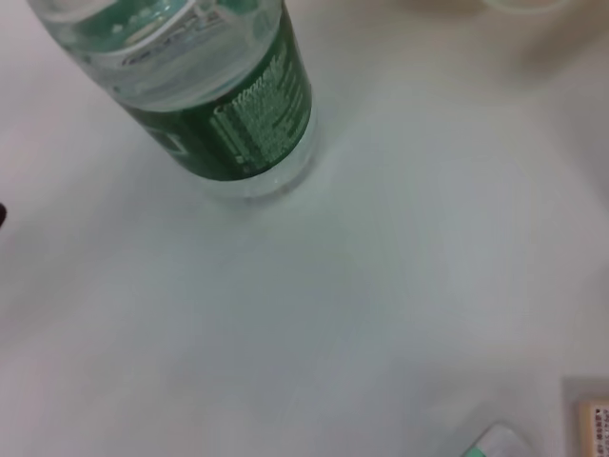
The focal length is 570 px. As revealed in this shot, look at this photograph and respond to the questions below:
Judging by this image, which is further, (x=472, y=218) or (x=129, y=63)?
(x=472, y=218)

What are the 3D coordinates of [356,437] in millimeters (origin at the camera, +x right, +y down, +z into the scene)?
(16, 72, 201)

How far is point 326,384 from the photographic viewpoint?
208mm

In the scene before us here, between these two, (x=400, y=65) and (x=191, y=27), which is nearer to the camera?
(x=191, y=27)

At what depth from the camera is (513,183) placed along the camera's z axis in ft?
0.72

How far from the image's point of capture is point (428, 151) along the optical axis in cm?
22.7

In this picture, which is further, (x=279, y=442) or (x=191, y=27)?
(x=279, y=442)

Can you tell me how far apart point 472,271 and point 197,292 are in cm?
10.5

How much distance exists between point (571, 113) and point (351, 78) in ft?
0.28

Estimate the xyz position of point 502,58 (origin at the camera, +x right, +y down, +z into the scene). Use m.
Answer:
(0.077, -0.069, 0.234)

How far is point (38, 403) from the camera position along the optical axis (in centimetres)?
22.3

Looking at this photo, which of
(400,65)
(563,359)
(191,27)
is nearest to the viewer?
(191,27)

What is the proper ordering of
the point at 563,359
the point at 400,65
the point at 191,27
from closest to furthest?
the point at 191,27
the point at 563,359
the point at 400,65

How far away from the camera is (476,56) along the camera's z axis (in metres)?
0.24

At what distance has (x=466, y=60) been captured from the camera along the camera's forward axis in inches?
9.29

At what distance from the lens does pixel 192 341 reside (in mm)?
221

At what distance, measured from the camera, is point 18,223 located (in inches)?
9.78

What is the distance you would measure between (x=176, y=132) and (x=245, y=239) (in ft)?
0.23

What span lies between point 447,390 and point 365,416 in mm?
30

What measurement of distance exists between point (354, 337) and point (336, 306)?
13mm

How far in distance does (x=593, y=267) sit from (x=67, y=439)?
0.662 feet

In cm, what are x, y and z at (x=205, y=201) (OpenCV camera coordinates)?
(-4.4, -1.2, 23.7)

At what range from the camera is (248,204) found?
0.23 metres
